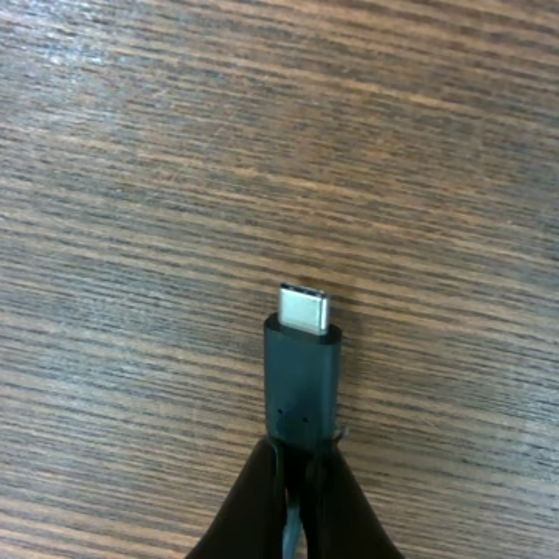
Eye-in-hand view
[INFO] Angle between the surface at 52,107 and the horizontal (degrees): 0
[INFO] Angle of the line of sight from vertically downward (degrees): 24
